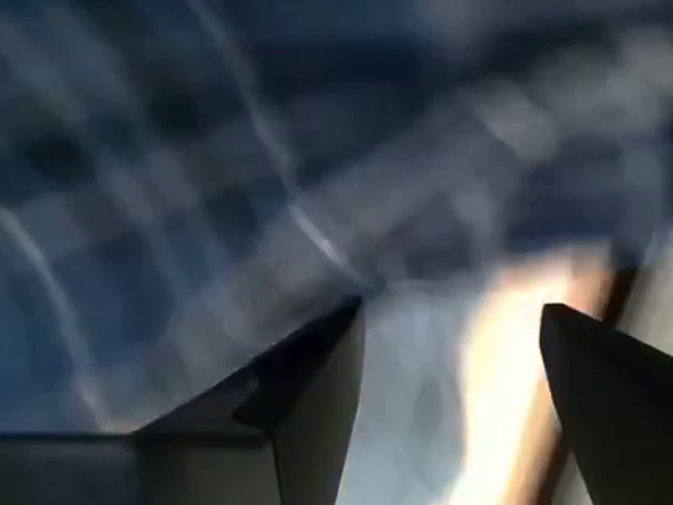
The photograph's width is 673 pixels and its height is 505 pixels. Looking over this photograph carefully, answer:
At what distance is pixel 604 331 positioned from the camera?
0.275 ft

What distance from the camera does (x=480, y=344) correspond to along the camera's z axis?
8.87 inches

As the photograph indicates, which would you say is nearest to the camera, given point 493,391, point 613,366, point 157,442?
point 157,442

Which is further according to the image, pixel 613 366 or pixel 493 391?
pixel 493 391

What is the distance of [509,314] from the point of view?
0.235 metres

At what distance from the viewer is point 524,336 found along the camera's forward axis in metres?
0.244

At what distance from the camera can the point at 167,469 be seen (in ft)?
0.134

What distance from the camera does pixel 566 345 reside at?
0.289 ft

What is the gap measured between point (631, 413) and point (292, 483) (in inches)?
1.88

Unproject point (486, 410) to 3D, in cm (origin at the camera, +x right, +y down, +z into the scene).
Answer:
(7.0, 7.4, 23.4)

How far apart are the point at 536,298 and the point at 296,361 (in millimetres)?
195

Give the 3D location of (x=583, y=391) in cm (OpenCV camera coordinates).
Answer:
(4.2, 2.4, 8.3)

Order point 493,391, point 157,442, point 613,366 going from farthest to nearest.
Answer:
point 493,391 > point 613,366 > point 157,442

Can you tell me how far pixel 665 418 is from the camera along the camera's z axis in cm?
6.0

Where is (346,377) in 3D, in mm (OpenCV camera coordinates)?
(2, 23, 96)

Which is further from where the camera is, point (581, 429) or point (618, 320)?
point (618, 320)

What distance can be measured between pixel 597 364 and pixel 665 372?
11mm

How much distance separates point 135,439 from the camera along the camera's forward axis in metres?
0.038

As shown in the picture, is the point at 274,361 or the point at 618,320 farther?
the point at 618,320

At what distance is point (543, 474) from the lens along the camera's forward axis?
26.7 centimetres

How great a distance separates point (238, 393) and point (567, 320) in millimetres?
59

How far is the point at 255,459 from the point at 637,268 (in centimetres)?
28.7

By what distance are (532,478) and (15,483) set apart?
278 mm
